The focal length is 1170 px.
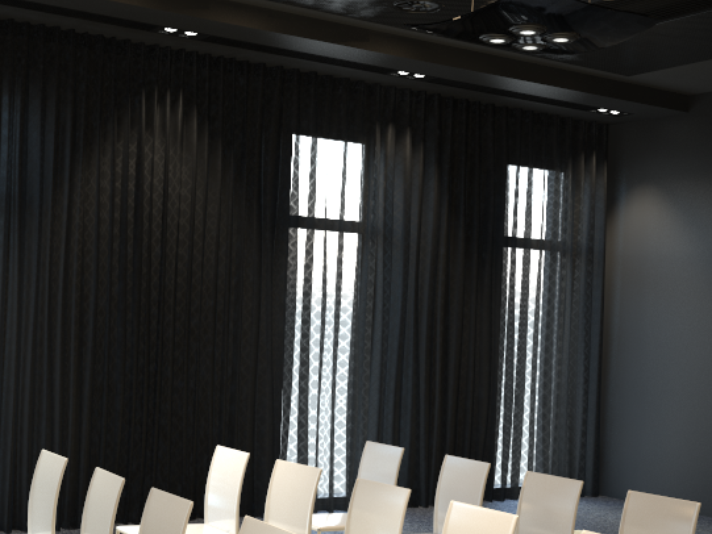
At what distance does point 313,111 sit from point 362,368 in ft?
6.81

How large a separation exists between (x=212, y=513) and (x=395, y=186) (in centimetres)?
435

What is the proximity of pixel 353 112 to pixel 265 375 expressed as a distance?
224 cm

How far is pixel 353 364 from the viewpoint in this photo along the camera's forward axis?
929 cm

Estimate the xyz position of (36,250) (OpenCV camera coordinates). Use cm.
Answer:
(-216, -11, 786)

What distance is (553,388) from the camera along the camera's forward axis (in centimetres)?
1061

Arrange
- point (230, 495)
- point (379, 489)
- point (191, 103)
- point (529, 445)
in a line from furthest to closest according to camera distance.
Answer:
point (529, 445), point (191, 103), point (230, 495), point (379, 489)

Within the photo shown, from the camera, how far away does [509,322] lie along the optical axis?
1024cm

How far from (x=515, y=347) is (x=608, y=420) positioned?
53.9 inches

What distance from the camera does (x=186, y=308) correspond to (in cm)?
849

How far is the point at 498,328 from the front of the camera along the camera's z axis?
10146 mm

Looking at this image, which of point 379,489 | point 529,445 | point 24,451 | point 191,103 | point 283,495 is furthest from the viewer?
point 529,445

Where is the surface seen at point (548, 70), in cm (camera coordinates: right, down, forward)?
(154, -158, 957)

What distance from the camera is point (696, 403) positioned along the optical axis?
10.2 metres

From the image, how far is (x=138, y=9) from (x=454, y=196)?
3.43 metres

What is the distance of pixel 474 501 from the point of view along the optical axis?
227 inches

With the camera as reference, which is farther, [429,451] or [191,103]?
[429,451]

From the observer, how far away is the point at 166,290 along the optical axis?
849 centimetres

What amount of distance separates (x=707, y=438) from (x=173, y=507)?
6.92 meters

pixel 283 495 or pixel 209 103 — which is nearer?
pixel 283 495

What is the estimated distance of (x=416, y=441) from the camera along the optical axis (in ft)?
31.5

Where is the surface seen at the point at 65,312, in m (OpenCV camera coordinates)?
(-1.99, 0.31, 7.94)

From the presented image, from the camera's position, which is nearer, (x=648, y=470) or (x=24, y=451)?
(x=24, y=451)
